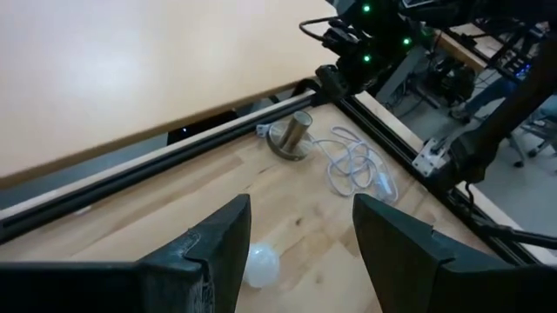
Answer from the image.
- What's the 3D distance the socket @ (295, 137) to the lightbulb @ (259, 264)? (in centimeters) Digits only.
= 28.3
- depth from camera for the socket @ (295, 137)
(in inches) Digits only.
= 23.1
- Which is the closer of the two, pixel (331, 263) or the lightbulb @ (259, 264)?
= lightbulb @ (259, 264)
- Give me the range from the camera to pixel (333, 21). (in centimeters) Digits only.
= 46.9
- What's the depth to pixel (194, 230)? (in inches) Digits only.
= 2.9
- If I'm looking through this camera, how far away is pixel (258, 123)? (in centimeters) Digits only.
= 61.4
